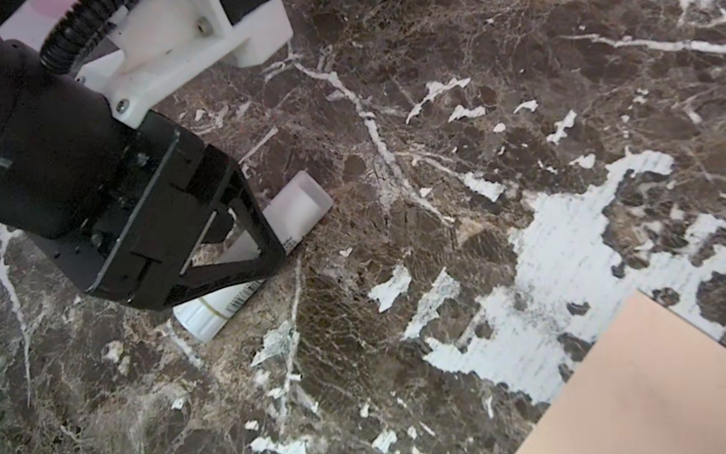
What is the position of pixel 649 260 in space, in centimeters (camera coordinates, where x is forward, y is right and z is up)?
(22.8, 12.4, -1.3)

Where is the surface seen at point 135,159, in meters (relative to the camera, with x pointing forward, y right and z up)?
(0.222, -0.085, 0.025)

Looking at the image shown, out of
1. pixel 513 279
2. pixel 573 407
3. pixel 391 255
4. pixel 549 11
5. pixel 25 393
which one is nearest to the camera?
pixel 573 407

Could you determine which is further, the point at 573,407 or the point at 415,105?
the point at 415,105

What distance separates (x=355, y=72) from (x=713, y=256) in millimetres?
234

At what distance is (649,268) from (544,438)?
3.16 inches

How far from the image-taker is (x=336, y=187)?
32.6cm

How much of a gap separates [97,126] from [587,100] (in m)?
0.224

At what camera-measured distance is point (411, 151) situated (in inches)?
12.31

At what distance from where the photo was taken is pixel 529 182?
0.886 feet

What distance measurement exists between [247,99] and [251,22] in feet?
0.512

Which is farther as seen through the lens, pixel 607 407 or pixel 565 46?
pixel 565 46

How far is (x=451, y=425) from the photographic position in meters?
0.237

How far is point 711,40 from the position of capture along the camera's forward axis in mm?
259

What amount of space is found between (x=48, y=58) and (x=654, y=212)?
0.245 m

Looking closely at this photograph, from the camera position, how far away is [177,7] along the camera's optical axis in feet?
0.752

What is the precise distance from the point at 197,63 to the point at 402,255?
0.127 metres

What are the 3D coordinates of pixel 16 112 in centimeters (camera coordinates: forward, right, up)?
(19.3, -11.1, 3.5)

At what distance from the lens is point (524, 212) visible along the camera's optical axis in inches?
10.41

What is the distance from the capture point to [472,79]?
316 mm

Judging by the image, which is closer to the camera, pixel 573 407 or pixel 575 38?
pixel 573 407

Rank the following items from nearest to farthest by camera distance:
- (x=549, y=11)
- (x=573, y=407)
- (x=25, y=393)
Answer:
1. (x=573, y=407)
2. (x=549, y=11)
3. (x=25, y=393)

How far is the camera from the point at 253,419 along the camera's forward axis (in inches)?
11.08
